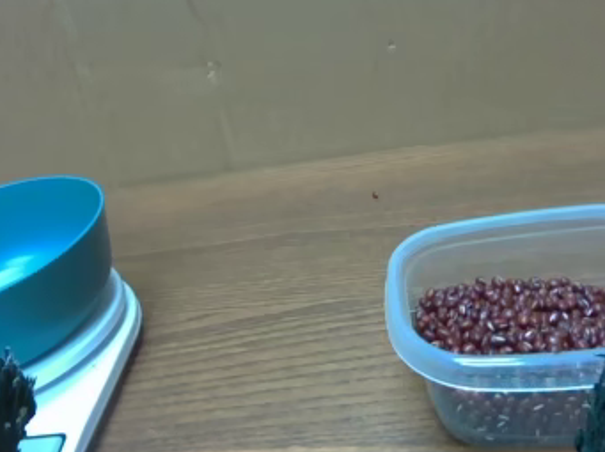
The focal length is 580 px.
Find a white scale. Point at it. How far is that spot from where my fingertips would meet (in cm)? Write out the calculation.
Where the fingertips would meet: pixel (315, 389), depth ≈ 9.5 cm
White scale: pixel (78, 369), depth ≈ 35.2 cm
Ahead = object depth - fingertip depth = 35.2 - 9.5 = 25.7 cm
Right of the fingertips ≈ -14.6 cm
Down from the fingertips ≈ 8.3 cm
Straight-line distance = √(ahead² + right² + down²) = √(25.7² + (-14.6)² + 8.3²) = 30.7 cm
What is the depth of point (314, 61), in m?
0.595
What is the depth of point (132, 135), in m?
0.644
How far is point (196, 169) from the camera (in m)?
0.655
